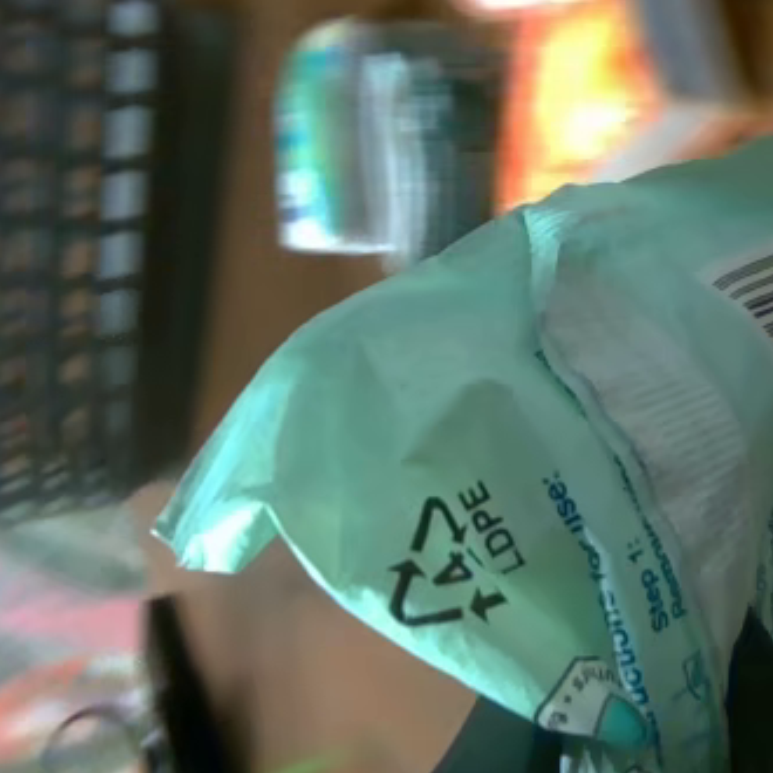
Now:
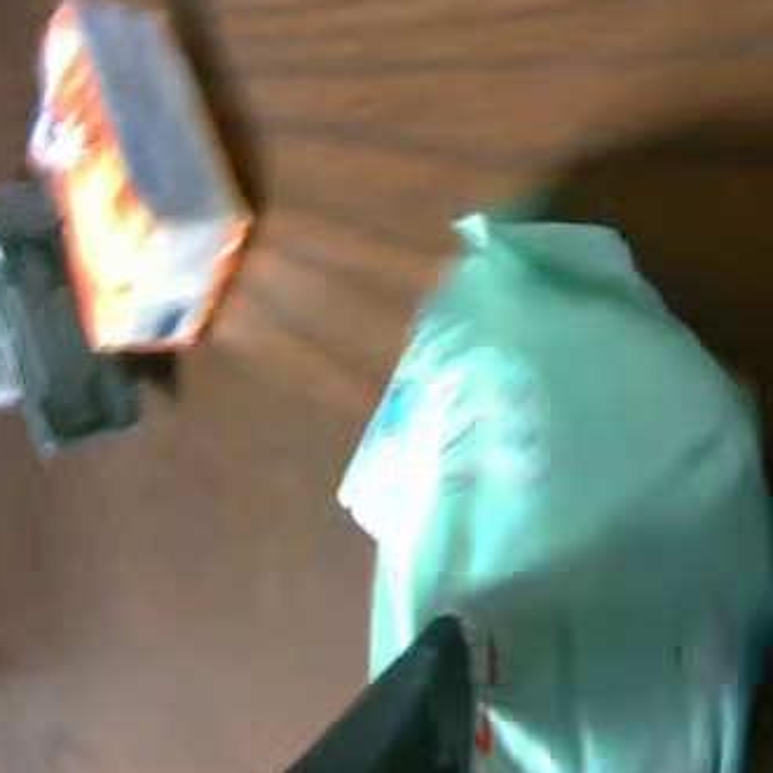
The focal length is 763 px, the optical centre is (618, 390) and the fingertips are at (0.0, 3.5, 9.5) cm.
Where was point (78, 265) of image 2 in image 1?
[524, 124]
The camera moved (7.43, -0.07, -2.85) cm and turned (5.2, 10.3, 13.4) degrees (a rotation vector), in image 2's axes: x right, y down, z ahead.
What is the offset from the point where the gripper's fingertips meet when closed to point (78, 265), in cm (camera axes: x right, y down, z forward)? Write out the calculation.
Match in image 1: (524, 124)
Lens distortion: small
Without the rotation = (524, 124) rotated by (-5.2, -10.3, -13.4) degrees = (332, 234)
Parallax in x = 332 - 78 = 254 px
Pixels from centre = 332 - 618 = -286 px
Depth = (focal length × move right - pixels from centre × move ahead) / parallax = (763 × 7.43 - (-286) × (-2.85)) / 254 = (5669.09 - 815.1) / 254 = 4853.99 / 254 = 19.1 cm
Right of the camera ≈ -13.7 cm
Down from the camera ≈ -3.2 cm
Offset = (right, down, depth) - fingertips = (-13.7, -3.2, 19.1) - (0.0, 3.5, 9.5) = (-13.7, -6.7, 9.6) cm
Would closing now pinch that exact spot? no
